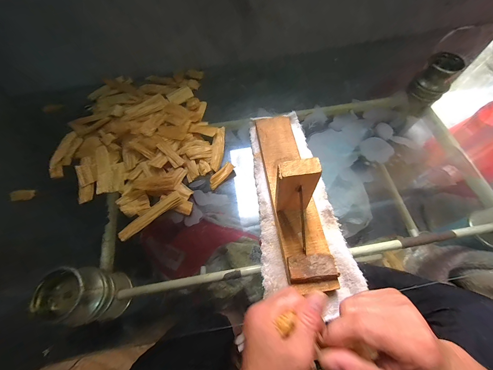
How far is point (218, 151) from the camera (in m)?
0.368
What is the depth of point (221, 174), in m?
0.350
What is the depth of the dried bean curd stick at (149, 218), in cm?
32.7
